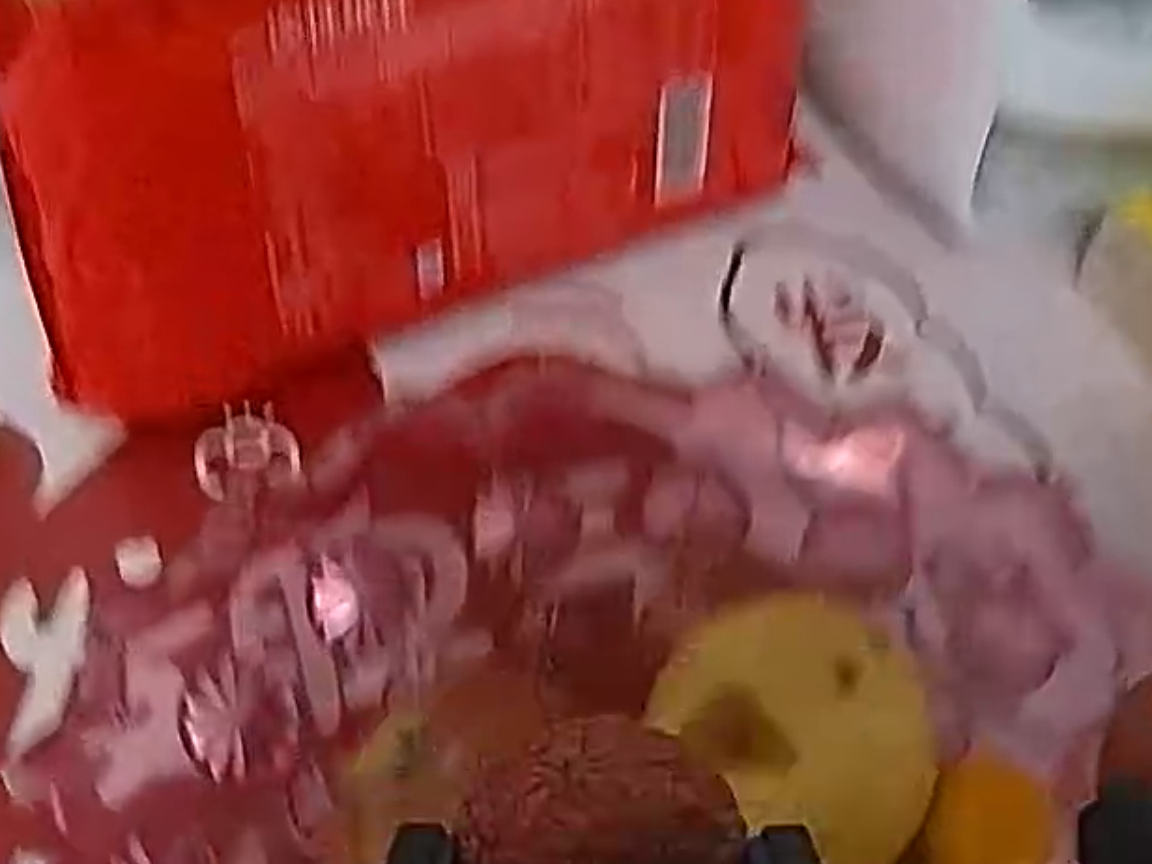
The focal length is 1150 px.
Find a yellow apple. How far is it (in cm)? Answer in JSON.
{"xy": [806, 719], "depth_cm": 22.9}
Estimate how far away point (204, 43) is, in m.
0.259
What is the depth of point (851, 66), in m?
0.418
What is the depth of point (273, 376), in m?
0.352
